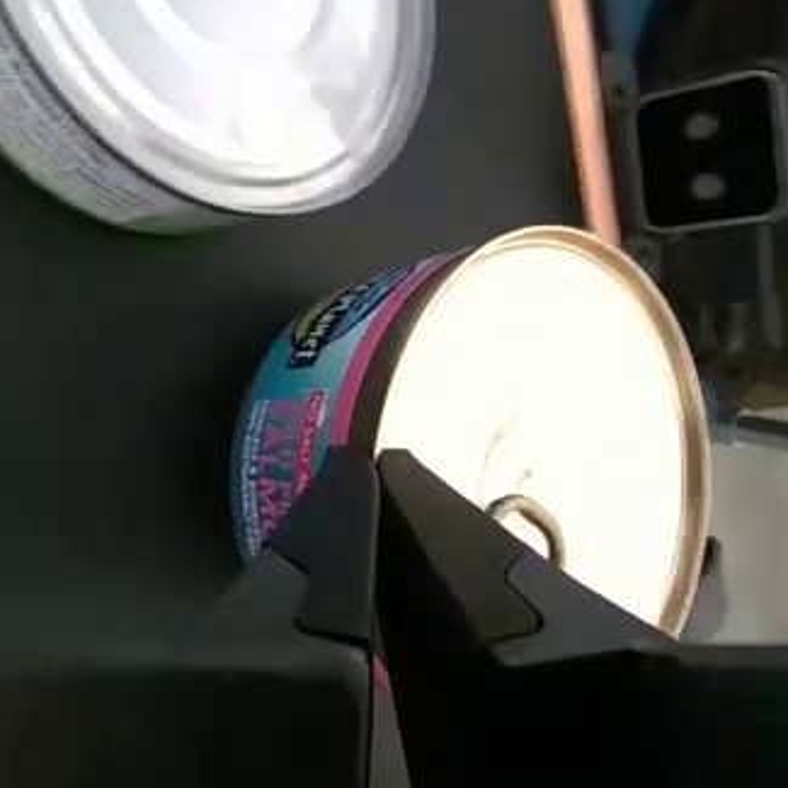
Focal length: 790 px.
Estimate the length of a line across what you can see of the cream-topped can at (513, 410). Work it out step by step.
True size ≈ 8.7 cm
Endpoints: (260, 366), (706, 445)
Apparent size = √((706 − 260)² + (445 − 366)²) = 453 px
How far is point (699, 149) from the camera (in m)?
0.23
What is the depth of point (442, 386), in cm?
11.7
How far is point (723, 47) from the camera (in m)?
0.60
